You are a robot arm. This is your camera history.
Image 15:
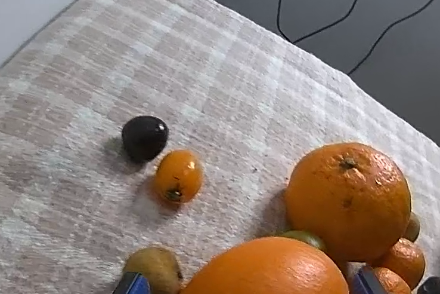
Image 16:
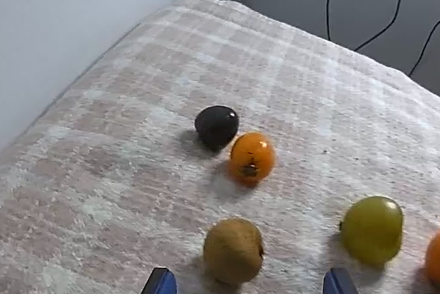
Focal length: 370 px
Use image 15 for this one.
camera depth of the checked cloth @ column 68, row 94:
18.3 cm
